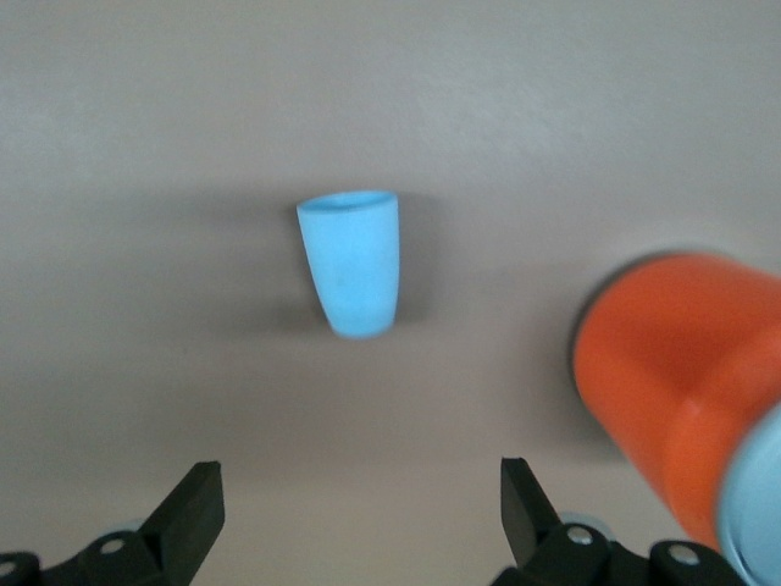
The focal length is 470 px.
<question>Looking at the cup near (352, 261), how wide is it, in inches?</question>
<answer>Approximately 2.7 inches.</answer>
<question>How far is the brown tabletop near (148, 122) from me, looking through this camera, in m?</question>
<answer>Approximately 0.385 metres.</answer>
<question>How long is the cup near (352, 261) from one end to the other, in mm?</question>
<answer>Approximately 122 millimetres.</answer>
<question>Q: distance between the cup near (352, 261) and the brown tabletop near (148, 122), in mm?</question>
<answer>Approximately 211 millimetres.</answer>
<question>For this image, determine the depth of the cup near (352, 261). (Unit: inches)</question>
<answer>Approximately 13.7 inches.</answer>
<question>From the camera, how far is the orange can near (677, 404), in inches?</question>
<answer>Approximately 11.0 inches.</answer>
